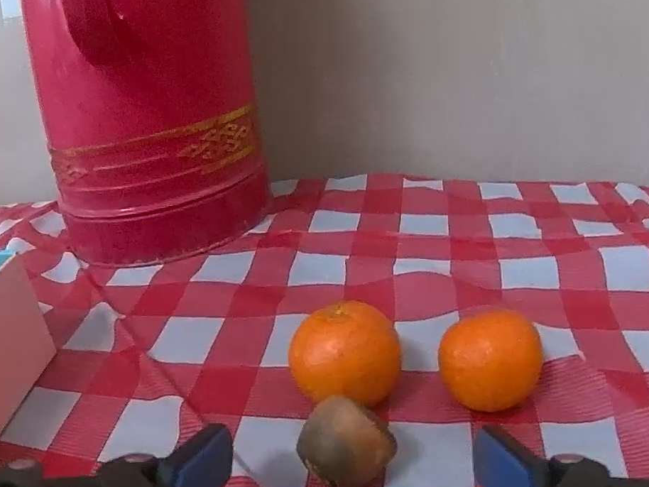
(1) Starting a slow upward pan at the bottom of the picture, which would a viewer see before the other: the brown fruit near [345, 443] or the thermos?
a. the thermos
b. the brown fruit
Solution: b
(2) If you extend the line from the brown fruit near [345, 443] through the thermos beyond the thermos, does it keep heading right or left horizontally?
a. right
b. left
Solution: b
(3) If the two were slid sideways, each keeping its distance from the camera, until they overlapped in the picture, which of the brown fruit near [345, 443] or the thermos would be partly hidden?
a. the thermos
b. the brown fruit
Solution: a
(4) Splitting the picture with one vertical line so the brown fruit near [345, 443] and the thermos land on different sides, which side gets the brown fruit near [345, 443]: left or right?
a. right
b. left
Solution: a
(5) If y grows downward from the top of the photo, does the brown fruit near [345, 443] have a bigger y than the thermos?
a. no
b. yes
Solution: b
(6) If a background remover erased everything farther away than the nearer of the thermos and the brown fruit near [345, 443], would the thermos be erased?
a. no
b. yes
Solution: b
